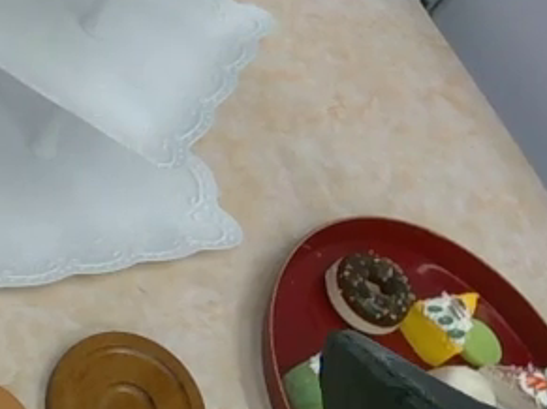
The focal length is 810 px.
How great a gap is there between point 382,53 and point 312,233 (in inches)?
13.32

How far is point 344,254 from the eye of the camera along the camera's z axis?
71.6cm

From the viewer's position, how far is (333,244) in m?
0.71

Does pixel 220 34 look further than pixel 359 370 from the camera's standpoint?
Yes

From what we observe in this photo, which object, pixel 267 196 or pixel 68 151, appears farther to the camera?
pixel 267 196

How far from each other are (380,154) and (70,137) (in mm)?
329

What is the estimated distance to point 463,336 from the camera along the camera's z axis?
26.63 inches

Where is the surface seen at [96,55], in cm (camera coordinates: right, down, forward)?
(-11.2, -9.5, 50.7)

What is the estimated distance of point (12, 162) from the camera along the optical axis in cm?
58.5

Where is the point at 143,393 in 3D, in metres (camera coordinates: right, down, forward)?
(-0.086, 0.125, 0.531)

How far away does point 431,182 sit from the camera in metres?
0.85

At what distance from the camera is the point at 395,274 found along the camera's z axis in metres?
0.69

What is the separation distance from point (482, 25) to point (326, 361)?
3.240ft

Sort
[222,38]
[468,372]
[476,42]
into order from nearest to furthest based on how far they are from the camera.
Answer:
[222,38] → [468,372] → [476,42]

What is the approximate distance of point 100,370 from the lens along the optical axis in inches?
20.52

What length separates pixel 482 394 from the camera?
66.0 centimetres

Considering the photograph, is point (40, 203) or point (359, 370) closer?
point (359, 370)

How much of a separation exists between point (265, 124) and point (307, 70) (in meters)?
0.11

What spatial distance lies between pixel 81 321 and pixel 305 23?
1.573 ft

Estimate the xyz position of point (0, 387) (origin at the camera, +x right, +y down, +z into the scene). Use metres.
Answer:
(-0.168, 0.114, 0.479)

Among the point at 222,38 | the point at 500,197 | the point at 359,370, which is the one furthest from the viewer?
the point at 500,197

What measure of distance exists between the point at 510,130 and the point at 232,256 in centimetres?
52.0

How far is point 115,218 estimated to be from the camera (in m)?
0.60
